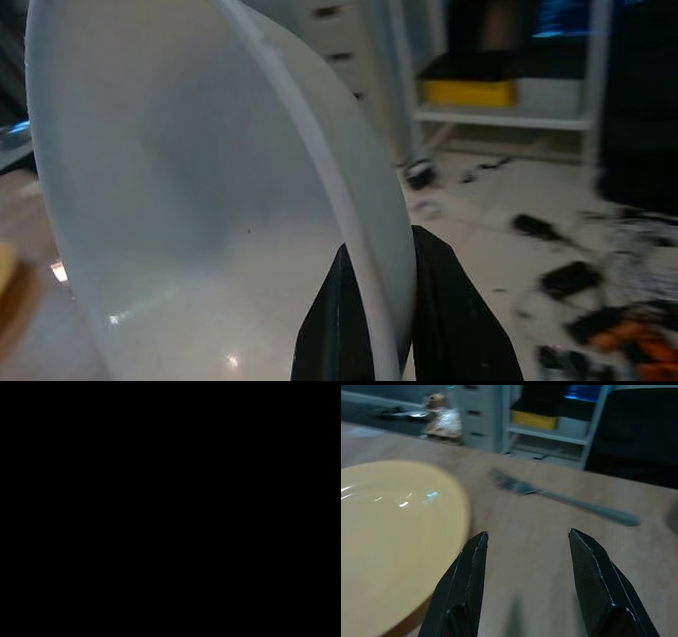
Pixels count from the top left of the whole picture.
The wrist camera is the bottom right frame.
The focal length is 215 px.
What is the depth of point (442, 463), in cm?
29.7
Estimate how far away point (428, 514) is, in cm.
22.1
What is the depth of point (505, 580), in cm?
18.3
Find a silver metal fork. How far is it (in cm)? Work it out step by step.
Location: (562, 497)
Opposite edges: (490, 475), (636, 525)
Size in the image = √((636 − 490)² + (525 − 475)²) = 154 px
Real size ≈ 17.7 cm
Depth = focal length × real size / size in the image = 215 × 17.7 / 154 = 24.7 cm
